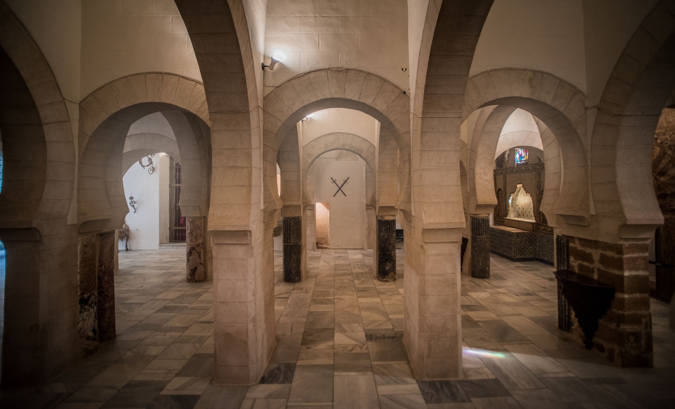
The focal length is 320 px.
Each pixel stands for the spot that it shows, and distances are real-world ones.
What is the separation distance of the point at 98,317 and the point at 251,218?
11.1 ft

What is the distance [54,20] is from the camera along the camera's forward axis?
13.5ft

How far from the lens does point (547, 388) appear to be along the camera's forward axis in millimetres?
3727

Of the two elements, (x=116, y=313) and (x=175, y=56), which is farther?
(x=116, y=313)

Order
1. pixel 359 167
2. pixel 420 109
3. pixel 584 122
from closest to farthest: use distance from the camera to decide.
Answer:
pixel 420 109 → pixel 584 122 → pixel 359 167

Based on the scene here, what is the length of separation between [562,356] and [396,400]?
268cm

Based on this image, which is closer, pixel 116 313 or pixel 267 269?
pixel 267 269

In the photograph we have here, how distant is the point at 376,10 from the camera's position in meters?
4.57

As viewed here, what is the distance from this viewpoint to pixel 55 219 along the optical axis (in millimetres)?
4121

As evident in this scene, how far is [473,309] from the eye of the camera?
636cm

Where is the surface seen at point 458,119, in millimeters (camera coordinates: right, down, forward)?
(1483, -1047, 3877)

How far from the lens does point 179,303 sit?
688 cm

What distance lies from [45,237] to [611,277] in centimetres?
753

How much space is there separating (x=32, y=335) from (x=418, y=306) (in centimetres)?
484

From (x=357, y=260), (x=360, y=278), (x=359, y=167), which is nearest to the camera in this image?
(x=360, y=278)

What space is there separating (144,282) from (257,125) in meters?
6.97

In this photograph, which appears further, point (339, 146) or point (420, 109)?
point (339, 146)

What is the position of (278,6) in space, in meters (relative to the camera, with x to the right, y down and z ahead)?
(-0.85, -2.84, 4.52)

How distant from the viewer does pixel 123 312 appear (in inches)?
251

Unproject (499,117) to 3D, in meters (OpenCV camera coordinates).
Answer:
(3.88, -2.10, 7.58)

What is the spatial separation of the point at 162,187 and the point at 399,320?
47.8 feet

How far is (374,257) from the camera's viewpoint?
9578 millimetres

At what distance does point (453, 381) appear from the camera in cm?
388
